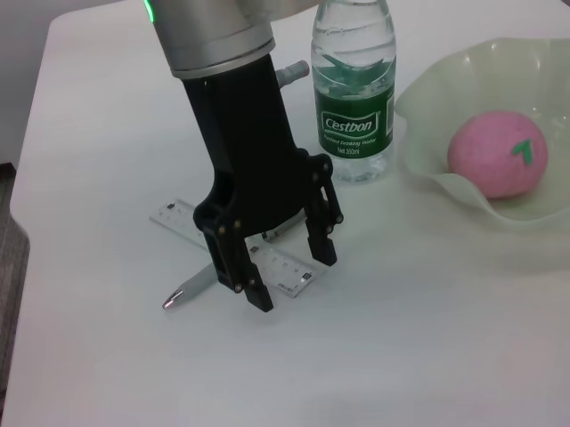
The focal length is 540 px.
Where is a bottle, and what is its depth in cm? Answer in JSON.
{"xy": [354, 89], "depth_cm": 37.1}
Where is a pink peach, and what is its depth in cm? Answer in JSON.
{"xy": [496, 154], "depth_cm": 36.9}
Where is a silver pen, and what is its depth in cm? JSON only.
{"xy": [189, 286], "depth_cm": 37.0}
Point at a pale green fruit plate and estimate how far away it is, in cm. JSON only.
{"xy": [443, 181], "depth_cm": 36.6}
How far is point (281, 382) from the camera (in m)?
0.32
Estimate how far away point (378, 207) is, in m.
0.41
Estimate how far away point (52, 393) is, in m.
0.33
